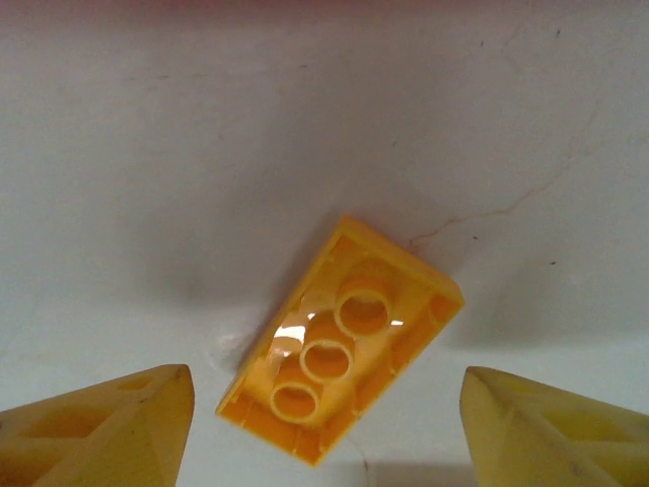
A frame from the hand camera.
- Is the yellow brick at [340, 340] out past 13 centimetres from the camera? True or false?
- False.
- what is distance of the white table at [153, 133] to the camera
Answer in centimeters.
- Around 9.2 centimetres.
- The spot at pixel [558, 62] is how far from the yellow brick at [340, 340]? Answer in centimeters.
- Around 7.3 centimetres.
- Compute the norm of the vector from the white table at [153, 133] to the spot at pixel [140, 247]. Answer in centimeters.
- Around 3.0 centimetres.
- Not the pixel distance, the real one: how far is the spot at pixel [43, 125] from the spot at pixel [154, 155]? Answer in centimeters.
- Around 2.8 centimetres.
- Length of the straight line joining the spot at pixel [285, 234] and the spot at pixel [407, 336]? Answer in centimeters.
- Around 3.7 centimetres.
